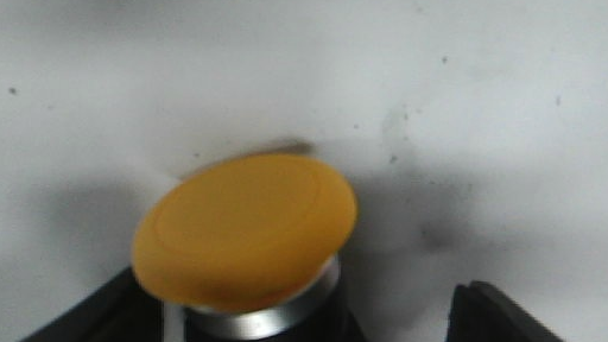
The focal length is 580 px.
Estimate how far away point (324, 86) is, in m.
0.114
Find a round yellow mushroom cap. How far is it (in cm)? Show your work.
Location: (242, 235)
Edges: (133, 268), (355, 201)
Apparent size = √((355 − 133)² + (268 − 201)²) = 232 px
Real size ≈ 3.9 cm
Distance = focal length × real size / apparent size = 580 × 3.9 / 232 = 9.8 cm
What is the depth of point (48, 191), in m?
0.108
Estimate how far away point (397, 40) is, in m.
0.114
